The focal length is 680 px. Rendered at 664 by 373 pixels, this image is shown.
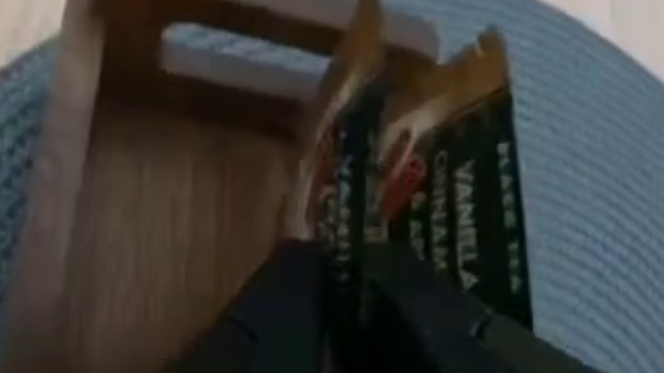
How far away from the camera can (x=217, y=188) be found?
168 mm

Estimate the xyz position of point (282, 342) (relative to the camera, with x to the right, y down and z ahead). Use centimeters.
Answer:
(-0.5, 1.6, 7.0)

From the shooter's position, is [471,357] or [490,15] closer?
[471,357]

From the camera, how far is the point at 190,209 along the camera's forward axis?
164mm

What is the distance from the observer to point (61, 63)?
0.12 meters

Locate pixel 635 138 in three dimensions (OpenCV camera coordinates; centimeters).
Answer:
(10.7, -1.7, 25.1)

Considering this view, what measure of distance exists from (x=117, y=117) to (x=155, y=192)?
2.1cm

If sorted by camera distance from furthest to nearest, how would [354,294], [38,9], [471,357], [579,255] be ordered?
[579,255]
[38,9]
[354,294]
[471,357]

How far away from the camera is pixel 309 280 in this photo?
87 millimetres

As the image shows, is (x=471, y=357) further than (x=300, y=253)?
No

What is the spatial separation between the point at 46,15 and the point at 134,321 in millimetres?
83

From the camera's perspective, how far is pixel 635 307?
227 mm

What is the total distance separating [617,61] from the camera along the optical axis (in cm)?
26.0

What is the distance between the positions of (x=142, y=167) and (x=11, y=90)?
38mm

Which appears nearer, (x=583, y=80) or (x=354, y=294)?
(x=354, y=294)

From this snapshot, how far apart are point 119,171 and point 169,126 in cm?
1.7

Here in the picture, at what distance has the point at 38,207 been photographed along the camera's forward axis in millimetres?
111

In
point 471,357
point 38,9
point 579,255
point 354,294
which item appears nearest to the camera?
point 471,357

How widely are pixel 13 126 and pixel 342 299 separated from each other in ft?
0.34

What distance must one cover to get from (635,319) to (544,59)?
90 mm

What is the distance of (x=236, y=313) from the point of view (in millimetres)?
76

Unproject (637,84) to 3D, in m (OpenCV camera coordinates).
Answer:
(0.113, -0.038, 0.261)

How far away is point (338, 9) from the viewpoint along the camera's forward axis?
0.14m
